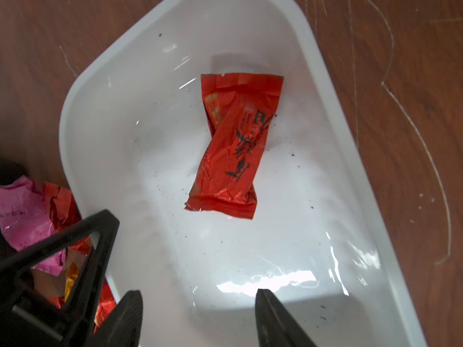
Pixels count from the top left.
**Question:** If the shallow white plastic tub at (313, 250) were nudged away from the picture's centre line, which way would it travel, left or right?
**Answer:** right

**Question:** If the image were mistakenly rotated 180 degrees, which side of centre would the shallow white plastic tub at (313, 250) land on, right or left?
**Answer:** left

